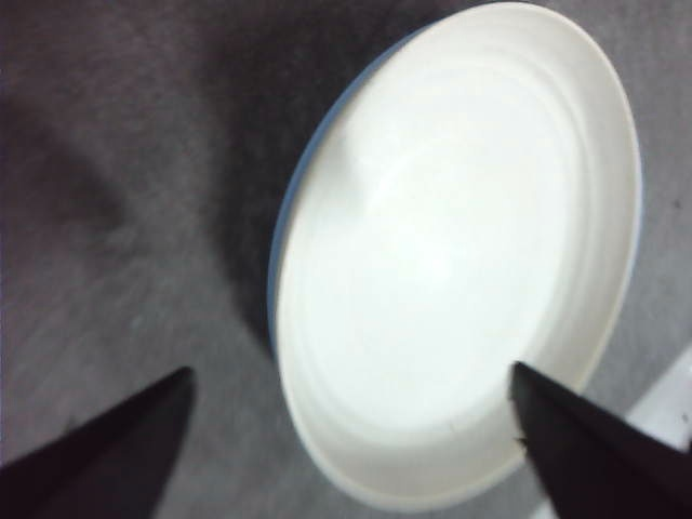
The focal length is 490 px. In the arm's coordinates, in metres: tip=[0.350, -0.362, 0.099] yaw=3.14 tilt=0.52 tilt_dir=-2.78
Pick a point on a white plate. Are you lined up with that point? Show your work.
White plate: pixel (455, 242)
Going straight down, the gripper lands at: (280, 318)
Error right in the image ≈ 0.090 m
Error up in the image ≈ 0.019 m
Image right, in the arm's axes = (cos(yaw), sin(yaw)) = (cos(3.14), sin(3.14)) = (-1.000, 0.002)
Image up, in the arm's axes = (-sin(yaw), cos(yaw)) = (-0.002, -1.000)
Move = error right * image right + error up * image up = 0.090 * (-1.000, 0.002) + 0.019 * (-0.002, -1.000) = (-0.090, -0.019) m
Goal = tip + move = (0.350, -0.362) + (-0.090, -0.019) = (0.260, -0.381) m
Length of the move = sqrt((-0.090)^2 + (-0.019)^2) = 0.092 m
Lined up (within 0.02 m)? 0.092 >= 0.02, so no
